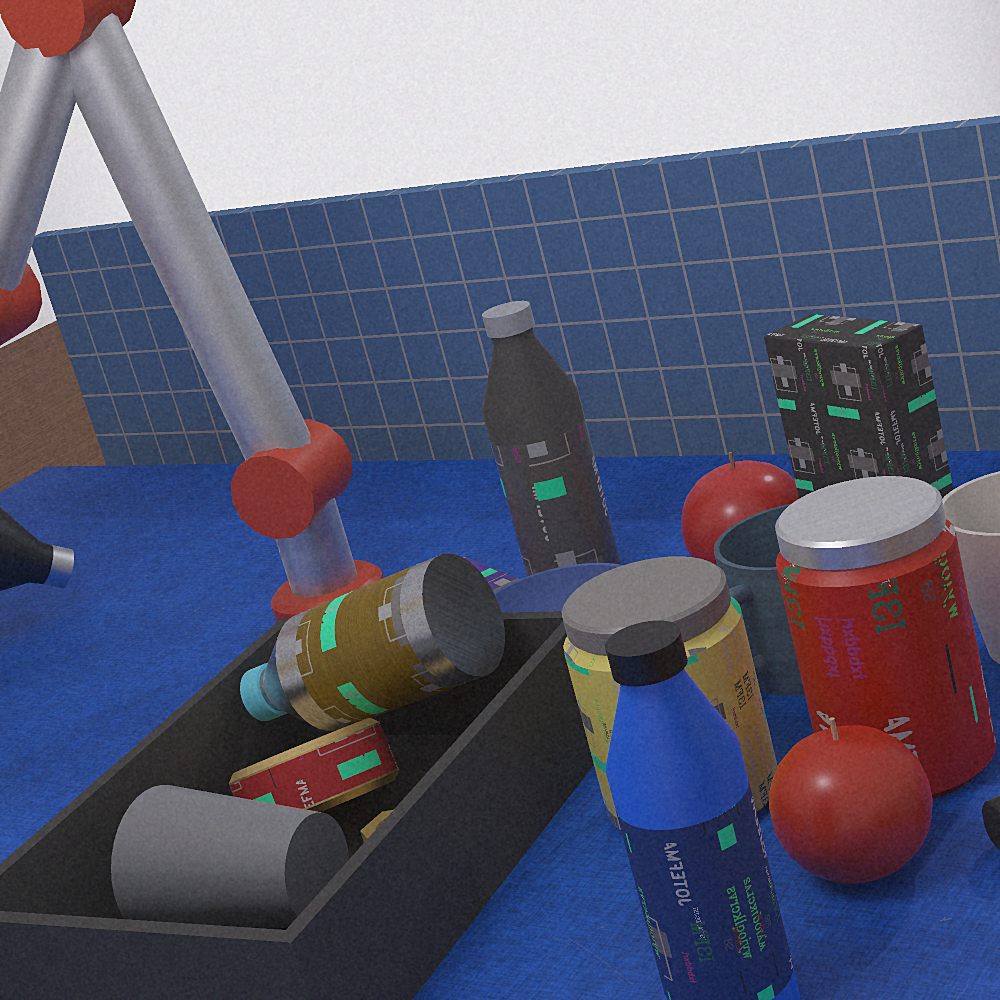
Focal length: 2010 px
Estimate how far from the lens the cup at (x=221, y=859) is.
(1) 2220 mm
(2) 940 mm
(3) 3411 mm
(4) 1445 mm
(2)
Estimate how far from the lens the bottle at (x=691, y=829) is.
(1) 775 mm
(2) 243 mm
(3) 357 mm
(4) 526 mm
(1)
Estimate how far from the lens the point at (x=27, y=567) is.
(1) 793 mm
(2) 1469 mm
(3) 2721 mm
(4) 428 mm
(2)
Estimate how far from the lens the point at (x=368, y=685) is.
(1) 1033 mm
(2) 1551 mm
(1)
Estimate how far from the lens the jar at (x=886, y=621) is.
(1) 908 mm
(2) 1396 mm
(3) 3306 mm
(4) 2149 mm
(1)
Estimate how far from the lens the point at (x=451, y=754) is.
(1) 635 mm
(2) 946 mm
(2)
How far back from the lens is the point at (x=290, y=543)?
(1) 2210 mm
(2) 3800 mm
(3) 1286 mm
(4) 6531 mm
(3)
